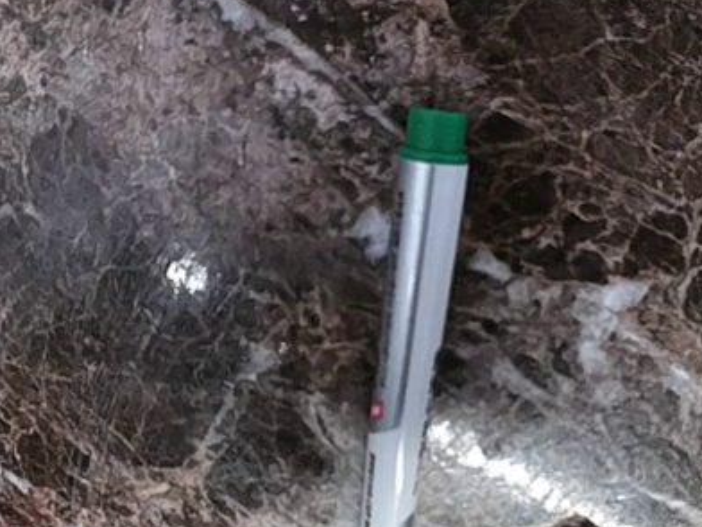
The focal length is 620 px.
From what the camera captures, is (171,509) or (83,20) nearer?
(83,20)

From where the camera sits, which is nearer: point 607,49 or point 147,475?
point 607,49

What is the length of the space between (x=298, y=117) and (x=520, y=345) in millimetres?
54

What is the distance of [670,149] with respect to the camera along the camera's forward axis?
92 mm

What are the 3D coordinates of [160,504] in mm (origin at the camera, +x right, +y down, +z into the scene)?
(-43, 52, 123)

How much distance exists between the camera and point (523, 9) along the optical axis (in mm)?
89

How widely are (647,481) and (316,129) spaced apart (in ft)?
0.308

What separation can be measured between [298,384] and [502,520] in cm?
5.1

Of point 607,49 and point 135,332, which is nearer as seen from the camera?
point 607,49

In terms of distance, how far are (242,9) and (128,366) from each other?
0.226 feet

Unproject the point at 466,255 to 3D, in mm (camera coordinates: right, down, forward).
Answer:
(19, -1, 101)

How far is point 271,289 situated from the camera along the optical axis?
0.349 ft

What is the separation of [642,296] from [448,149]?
4.4 centimetres

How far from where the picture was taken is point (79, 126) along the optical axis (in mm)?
102

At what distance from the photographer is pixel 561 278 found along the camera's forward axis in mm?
100

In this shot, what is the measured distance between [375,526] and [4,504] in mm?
96

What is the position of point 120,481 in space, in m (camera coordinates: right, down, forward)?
(-0.051, 0.047, 0.122)

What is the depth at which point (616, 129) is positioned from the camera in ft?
0.303

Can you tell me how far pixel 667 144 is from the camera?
9.2cm

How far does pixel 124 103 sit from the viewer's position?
3.93 inches

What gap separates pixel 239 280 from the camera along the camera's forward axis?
0.349 ft
